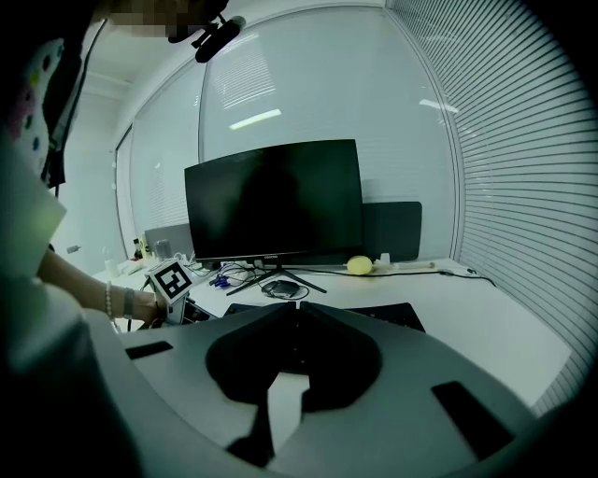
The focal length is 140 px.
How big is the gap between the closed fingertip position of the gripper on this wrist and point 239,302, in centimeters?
37.8

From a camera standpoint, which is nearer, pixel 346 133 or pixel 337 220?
pixel 337 220

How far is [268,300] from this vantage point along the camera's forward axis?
40.7 centimetres

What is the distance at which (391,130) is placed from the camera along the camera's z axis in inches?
17.26

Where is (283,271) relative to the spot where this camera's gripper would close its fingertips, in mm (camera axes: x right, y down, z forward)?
(-56, 89, 438)

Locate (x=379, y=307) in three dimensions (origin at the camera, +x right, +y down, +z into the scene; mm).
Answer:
(184, 167, 279)

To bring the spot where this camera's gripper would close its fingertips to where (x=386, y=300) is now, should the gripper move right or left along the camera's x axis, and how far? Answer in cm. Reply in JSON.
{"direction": "right", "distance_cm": 24.8}

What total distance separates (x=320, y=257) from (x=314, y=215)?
0.21 metres

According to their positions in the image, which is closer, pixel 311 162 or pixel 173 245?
pixel 311 162

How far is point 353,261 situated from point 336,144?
1.314 ft

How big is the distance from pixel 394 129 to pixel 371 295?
0.64 m

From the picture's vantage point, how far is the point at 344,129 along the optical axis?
1.595ft

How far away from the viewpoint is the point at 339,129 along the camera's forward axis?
491 mm

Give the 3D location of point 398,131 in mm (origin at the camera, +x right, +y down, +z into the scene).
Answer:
(406, -428, 432)

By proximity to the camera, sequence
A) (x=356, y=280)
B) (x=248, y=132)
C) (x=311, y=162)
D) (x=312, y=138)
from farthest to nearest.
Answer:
(x=248, y=132)
(x=312, y=138)
(x=356, y=280)
(x=311, y=162)

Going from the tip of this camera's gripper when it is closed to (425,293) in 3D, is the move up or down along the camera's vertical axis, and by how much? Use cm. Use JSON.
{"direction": "down", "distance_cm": 11.9}

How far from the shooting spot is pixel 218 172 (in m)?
0.42

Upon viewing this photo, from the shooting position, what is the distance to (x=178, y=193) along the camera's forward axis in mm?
741

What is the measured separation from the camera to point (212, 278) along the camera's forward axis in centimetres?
55.4

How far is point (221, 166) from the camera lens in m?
0.42

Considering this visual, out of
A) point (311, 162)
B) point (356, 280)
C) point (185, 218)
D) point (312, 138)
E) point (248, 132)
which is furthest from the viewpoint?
point (185, 218)

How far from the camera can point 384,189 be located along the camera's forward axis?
0.51 meters

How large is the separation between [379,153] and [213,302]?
0.83m

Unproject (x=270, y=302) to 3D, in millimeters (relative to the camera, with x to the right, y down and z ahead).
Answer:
(-88, 202, 398)

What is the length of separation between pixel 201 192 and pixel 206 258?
24.2cm

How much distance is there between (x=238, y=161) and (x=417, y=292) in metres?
0.69

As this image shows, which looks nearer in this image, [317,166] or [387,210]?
[317,166]
